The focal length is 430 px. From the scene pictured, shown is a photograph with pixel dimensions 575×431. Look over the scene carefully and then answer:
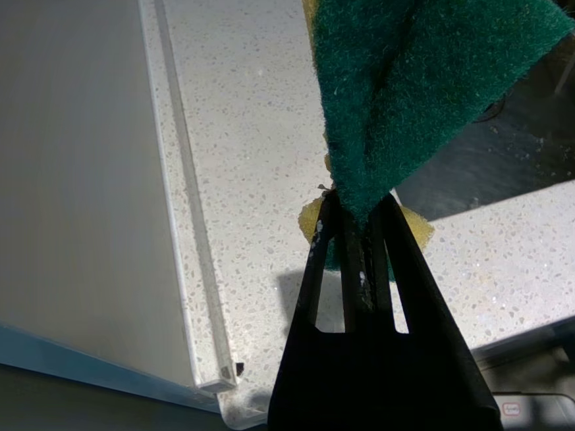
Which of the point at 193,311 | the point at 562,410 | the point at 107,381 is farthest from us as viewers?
the point at 562,410

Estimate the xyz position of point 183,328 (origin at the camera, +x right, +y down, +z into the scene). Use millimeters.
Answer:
(-60, 67, 256)

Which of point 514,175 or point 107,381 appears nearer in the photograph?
point 107,381

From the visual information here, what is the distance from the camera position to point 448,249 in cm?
31.2

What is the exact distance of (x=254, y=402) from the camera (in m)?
0.28

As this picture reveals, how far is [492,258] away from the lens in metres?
0.30

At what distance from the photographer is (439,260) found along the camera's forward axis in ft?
1.01

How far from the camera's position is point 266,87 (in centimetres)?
41.8

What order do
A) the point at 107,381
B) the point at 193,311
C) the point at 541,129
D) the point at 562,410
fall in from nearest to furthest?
the point at 107,381 → the point at 193,311 → the point at 541,129 → the point at 562,410

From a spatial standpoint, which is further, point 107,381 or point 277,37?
point 277,37

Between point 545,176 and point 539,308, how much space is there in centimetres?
12.3

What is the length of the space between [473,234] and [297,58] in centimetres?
24.7

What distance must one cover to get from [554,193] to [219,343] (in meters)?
0.28

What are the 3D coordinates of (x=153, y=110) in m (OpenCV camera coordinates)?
(-0.104, -0.082, 0.345)

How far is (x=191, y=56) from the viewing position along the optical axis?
449mm

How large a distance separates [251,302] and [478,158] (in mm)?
227

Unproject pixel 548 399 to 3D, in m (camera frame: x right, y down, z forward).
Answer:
(0.566, 0.399, 0.879)

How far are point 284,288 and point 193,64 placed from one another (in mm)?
261

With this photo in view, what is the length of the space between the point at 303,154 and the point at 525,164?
7.52 inches

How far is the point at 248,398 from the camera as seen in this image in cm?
27.9

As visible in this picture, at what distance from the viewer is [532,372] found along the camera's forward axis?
0.95 meters

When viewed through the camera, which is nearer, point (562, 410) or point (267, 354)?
point (267, 354)

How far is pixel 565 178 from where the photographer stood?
0.34m
